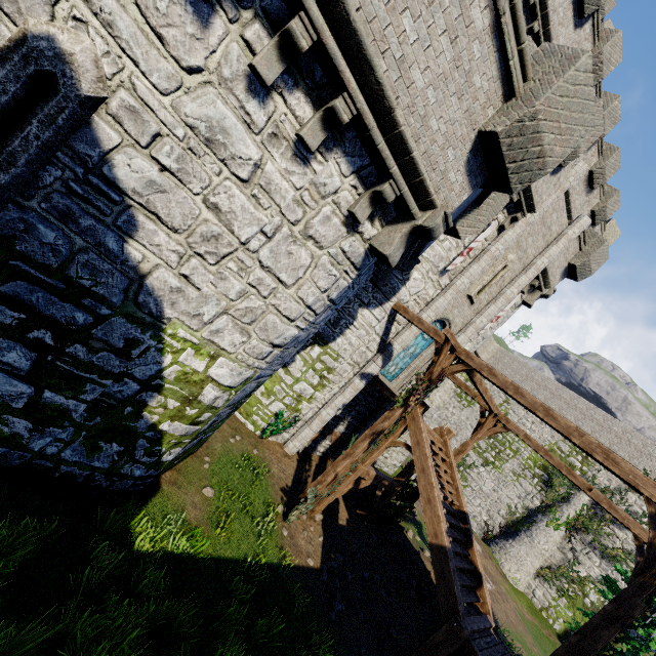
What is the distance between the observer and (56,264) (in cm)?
447

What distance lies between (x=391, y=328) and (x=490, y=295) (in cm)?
558

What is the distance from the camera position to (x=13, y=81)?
3.45m

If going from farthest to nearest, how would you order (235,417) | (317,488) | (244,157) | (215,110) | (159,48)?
(235,417), (317,488), (244,157), (215,110), (159,48)

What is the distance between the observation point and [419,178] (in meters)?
5.66

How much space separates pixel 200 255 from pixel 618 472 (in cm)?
927

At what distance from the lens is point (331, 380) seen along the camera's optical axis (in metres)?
13.8

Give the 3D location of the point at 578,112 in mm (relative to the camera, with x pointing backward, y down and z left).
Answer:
(-5668, -3728, -4331)

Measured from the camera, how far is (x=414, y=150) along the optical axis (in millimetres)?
5316

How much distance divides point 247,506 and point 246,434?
3.56 meters

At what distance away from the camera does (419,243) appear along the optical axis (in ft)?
25.3

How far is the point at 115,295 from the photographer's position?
496 centimetres

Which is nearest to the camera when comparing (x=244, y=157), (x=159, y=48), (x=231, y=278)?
(x=159, y=48)

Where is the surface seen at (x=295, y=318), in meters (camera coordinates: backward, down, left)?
(-6.57, -0.20, 0.65)

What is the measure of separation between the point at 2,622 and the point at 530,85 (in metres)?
10.9

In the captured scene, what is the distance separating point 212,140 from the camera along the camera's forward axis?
179 inches

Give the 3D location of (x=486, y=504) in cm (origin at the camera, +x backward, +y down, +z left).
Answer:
(-3144, 1695, -1518)

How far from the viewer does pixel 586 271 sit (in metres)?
16.3

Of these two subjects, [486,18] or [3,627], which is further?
[486,18]

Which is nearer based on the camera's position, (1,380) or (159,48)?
(159,48)

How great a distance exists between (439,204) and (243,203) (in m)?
3.51

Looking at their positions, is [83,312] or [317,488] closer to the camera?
[83,312]

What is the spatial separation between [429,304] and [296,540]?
9.85 metres
